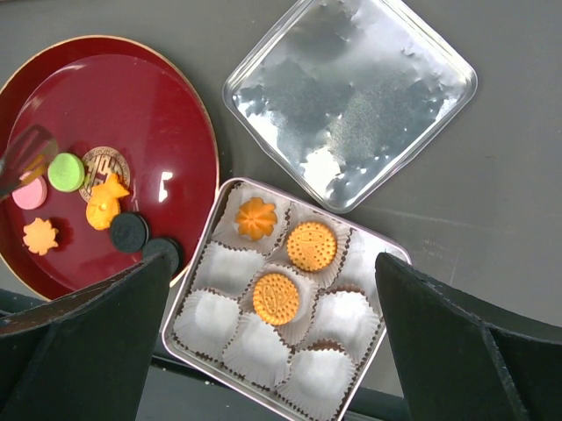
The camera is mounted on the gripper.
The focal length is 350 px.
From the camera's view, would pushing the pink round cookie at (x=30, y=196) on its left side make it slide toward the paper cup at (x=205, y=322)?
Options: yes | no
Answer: yes
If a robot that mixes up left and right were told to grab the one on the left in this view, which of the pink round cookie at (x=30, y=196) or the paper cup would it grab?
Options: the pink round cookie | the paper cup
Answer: the paper cup
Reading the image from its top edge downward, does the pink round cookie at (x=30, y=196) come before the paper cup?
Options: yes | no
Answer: yes
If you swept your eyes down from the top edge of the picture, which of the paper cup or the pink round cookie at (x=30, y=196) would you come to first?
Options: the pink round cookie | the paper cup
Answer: the pink round cookie
